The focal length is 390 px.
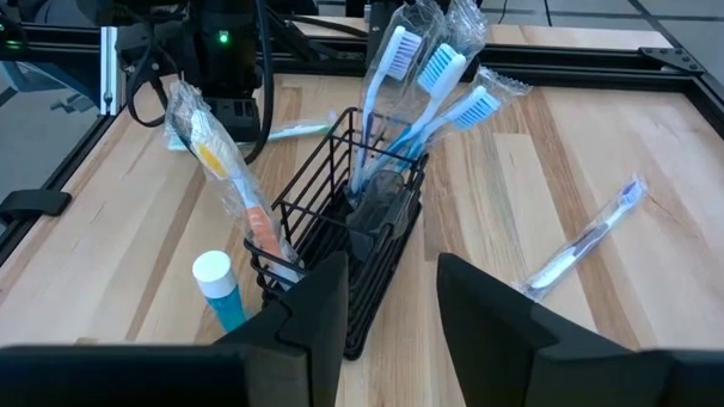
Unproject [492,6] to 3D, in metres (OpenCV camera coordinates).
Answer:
(0.913, -1.378, 2.701)

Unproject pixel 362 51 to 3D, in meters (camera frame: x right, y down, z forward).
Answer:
(0.001, -0.213, 0.543)

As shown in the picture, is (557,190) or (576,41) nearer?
(557,190)

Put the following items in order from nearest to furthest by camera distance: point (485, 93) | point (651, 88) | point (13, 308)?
1. point (485, 93)
2. point (13, 308)
3. point (651, 88)

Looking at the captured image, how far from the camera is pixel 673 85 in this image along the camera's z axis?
1.677ft

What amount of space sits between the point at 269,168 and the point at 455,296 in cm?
34.4

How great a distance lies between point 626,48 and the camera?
580 millimetres

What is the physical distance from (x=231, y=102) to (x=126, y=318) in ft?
0.619

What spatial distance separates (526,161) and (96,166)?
0.460 m

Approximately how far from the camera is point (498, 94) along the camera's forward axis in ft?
0.665

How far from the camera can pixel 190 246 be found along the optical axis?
0.340 m

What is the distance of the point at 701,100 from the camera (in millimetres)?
488

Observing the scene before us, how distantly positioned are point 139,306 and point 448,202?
0.286 meters

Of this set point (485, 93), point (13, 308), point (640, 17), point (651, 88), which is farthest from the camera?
point (640, 17)

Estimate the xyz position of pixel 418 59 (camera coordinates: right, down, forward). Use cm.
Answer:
(3.1, -8.0, 21.4)

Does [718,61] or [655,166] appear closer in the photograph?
[655,166]

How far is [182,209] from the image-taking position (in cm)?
36.7

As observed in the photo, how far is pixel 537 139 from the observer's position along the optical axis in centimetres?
44.8

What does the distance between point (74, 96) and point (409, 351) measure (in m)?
1.339

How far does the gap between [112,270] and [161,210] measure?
69 millimetres

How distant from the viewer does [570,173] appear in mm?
413

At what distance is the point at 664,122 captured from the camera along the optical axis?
1.556 feet
